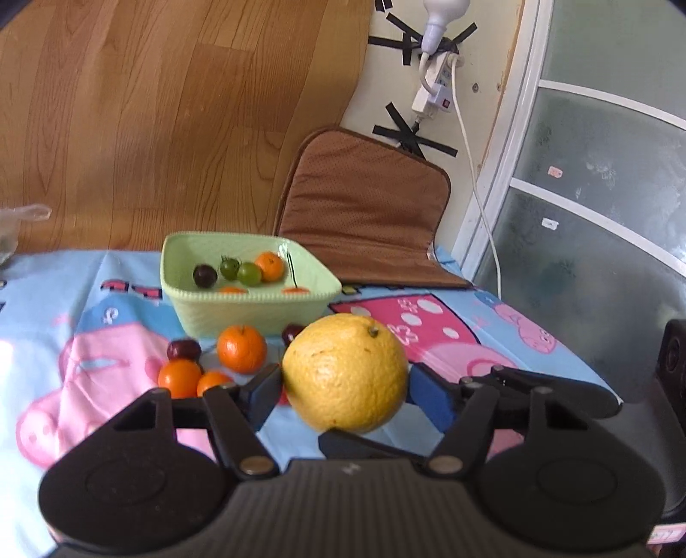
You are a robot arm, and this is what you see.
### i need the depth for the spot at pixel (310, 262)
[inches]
About 14.8 inches

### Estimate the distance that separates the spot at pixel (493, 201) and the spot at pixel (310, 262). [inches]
About 21.6 inches

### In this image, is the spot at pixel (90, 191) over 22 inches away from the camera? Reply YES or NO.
NO

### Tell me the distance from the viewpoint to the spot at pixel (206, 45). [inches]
About 12.4 inches

